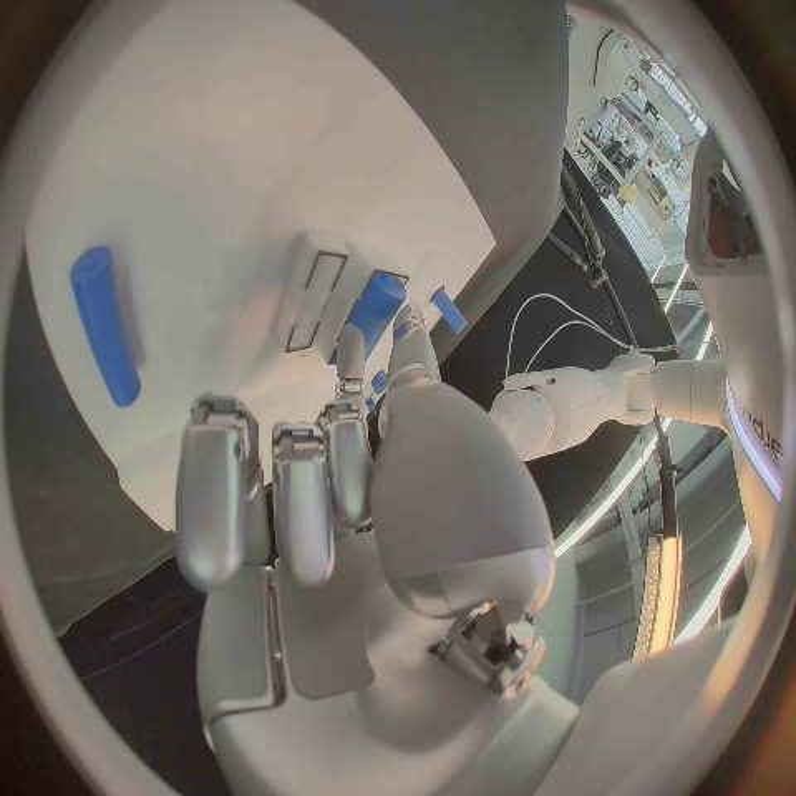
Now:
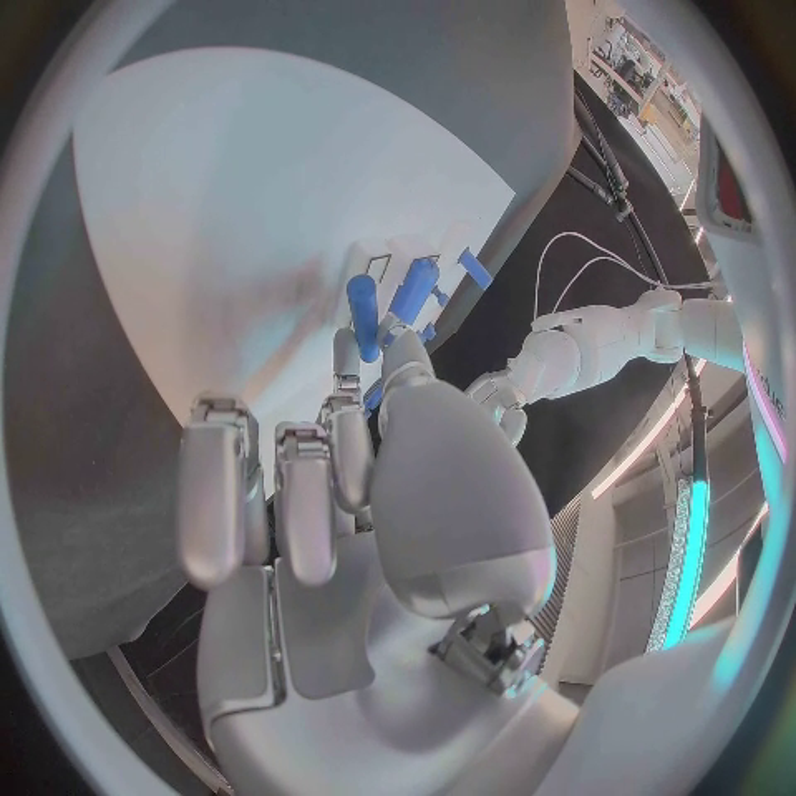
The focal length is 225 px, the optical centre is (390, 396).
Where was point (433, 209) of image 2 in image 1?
[407, 225]
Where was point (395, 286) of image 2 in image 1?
[352, 299]
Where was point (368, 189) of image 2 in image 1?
[328, 166]
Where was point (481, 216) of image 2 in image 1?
[461, 255]
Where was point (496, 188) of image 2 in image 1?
[479, 227]
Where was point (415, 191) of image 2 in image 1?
[387, 192]
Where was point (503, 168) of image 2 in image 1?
[488, 206]
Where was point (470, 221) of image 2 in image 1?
[448, 256]
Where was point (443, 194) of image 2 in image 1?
[420, 210]
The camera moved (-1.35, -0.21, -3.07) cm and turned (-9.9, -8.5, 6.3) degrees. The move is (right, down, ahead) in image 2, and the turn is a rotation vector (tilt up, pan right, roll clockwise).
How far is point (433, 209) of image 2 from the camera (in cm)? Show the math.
Match in image 1: (407, 225)
Lens distortion: too large to triangulate
Depth ≈ 14.0 cm
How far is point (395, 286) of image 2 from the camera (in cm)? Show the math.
Match in image 1: (352, 299)
Lens distortion: too large to triangulate
Depth ≈ 14.6 cm
